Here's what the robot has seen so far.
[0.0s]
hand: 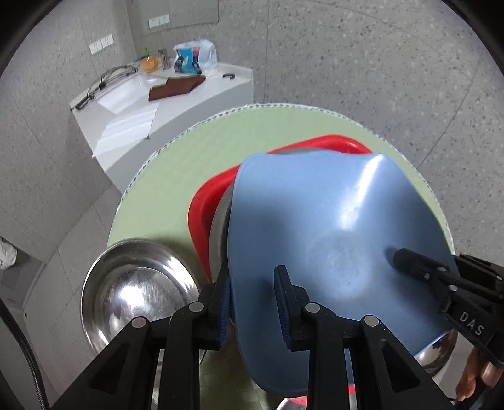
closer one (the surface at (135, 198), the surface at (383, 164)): the surface at (383, 164)
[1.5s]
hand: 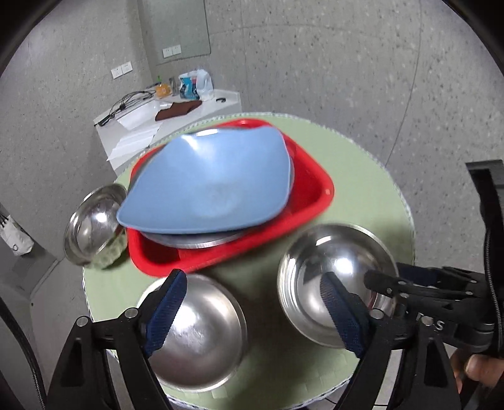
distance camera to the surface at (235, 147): 11.0 inches
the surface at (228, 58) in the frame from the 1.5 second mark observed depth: 20.5 inches
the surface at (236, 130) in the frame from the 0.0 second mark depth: 15.1 inches
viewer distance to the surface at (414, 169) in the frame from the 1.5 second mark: 13.7 inches
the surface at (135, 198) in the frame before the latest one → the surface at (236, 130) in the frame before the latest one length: 9.8 inches
